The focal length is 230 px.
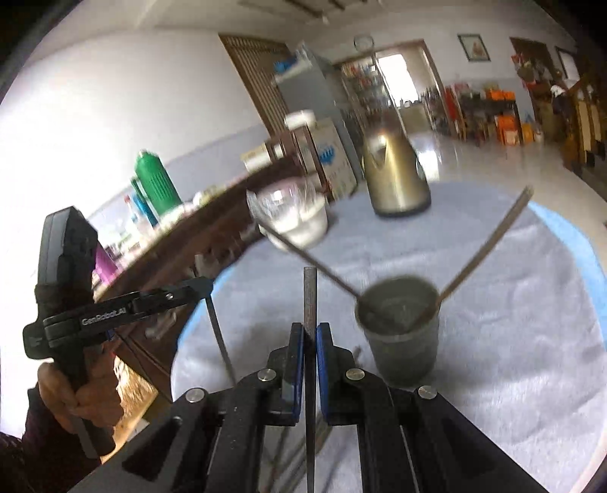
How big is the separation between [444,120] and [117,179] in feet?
16.420

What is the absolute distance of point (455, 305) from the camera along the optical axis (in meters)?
0.269

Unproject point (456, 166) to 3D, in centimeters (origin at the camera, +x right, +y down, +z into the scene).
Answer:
(181.5, -123.0, 221.2)

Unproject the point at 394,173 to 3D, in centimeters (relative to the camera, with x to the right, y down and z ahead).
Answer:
(19.1, -20.4, 45.5)

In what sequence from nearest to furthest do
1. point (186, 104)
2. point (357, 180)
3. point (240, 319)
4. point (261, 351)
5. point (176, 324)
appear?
point (261, 351)
point (240, 319)
point (176, 324)
point (186, 104)
point (357, 180)

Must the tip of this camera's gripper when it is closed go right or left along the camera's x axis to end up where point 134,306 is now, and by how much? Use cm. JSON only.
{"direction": "left", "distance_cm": 14.3}

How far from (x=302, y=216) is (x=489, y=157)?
10.428 ft

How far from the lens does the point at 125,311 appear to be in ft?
0.490

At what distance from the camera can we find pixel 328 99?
2294 mm

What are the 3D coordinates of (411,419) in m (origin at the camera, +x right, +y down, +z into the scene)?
(0.036, 0.053, 0.063)

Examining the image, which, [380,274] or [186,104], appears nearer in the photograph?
[380,274]

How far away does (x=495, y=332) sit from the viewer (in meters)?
0.206

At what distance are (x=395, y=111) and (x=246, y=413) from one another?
15.919 feet

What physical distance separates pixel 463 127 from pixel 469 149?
0.750 meters

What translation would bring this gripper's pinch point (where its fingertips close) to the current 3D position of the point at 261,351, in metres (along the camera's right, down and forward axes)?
(-0.073, 0.097, 0.221)

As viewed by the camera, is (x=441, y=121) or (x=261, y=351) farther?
(x=441, y=121)

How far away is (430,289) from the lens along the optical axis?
0.191m

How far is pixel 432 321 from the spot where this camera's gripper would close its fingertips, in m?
0.115

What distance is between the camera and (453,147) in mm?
2858

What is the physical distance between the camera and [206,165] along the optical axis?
1.675 metres

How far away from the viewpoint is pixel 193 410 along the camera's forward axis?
2.37 inches

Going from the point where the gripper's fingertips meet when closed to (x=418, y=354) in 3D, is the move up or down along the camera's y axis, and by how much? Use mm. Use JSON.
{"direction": "down", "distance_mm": 43}

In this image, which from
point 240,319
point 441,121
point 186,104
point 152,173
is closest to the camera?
point 240,319

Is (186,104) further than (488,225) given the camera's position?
Yes

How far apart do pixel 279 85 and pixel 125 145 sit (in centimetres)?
218.8

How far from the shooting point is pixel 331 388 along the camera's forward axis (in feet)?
0.251

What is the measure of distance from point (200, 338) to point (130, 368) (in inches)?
9.70
